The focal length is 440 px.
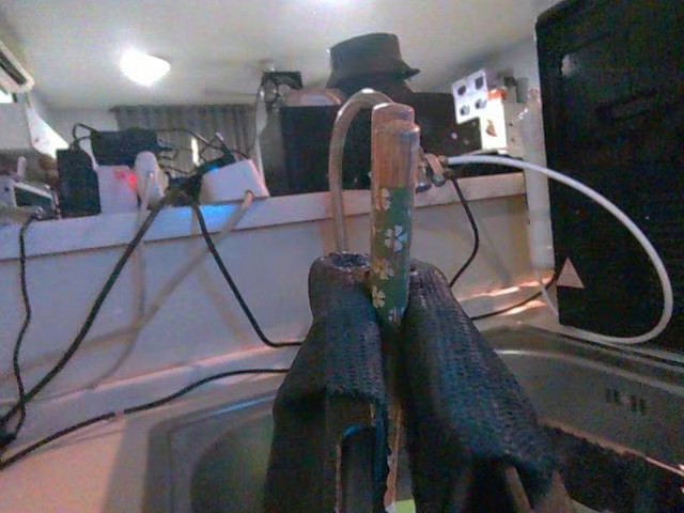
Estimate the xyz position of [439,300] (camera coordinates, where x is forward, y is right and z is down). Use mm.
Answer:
(80, 17, 8)

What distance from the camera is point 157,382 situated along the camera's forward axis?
52.3 cm

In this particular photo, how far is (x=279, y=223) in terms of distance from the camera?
1.850 feet

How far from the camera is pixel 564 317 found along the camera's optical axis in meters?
0.623

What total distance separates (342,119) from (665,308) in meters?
0.400

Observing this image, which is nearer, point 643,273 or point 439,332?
point 439,332

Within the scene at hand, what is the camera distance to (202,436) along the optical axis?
44.1 cm

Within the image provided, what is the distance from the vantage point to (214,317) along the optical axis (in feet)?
1.795

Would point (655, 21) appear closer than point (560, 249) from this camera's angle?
Yes

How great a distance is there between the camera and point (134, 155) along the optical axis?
530 millimetres

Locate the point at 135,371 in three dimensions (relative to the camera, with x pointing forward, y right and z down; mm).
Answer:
(520, -254, 139)

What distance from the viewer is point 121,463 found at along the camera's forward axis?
0.407 m

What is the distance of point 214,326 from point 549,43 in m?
0.579

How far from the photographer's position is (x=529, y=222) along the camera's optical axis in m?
0.672

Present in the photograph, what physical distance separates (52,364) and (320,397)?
20.82 inches

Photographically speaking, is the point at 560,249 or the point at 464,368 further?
the point at 560,249

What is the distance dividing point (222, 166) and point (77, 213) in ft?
0.605

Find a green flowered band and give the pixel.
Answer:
(385, 251)
